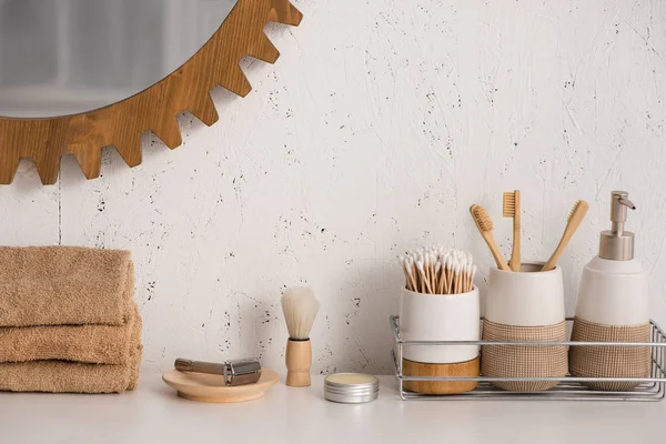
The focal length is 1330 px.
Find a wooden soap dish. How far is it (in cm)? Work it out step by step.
Location: (218, 386)
Endpoints: (162, 380), (276, 383)
Size in the image = √((276 − 162)² + (383 − 380)²) = 114 px
Physical size ≈ 10.7 cm
Distance = focal length × physical size ÷ size in the image = 1330 × 10.7 ÷ 114 = 124.8 cm
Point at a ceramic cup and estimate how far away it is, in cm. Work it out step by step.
Location: (525, 322)
Endpoints: (523, 391), (526, 263)
Size in the image = √((526 − 523)² + (391 − 263)²) = 128 px
Physical size ≈ 12.0 cm
Distance = focal length × physical size ÷ size in the image = 1330 × 12.0 ÷ 128 = 124.7 cm
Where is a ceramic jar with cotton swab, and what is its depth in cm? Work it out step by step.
Location: (440, 319)
Endpoints: (437, 246), (442, 393)
Size in the image = √((442 − 437)² + (393 − 246)²) = 147 px
Physical size ≈ 13.8 cm
Distance = focal length × physical size ÷ size in the image = 1330 × 13.8 ÷ 147 = 124.9 cm
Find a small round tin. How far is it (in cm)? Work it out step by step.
Location: (351, 387)
Endpoints: (324, 387), (379, 387)
Size in the image = 379 − 324 = 55 px
Physical size ≈ 5.1 cm
Distance = focal length × physical size ÷ size in the image = 1330 × 5.1 ÷ 55 = 123.3 cm
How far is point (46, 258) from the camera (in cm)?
128.8
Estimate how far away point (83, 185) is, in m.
1.33
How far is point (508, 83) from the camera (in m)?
1.33
